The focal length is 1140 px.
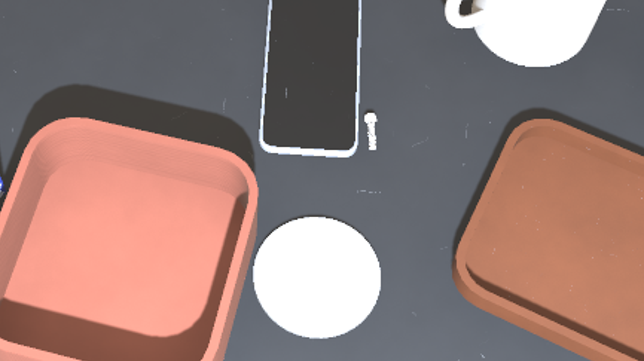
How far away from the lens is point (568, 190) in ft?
2.73

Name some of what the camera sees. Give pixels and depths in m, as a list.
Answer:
- coaster [317,277]: 0.790 m

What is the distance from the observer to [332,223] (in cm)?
80.8

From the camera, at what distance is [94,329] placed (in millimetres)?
764

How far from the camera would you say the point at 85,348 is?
75.8 centimetres

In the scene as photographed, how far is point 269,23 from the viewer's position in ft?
2.87

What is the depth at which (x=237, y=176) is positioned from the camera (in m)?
0.78

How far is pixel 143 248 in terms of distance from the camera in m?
0.79

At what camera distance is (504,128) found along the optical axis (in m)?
0.85
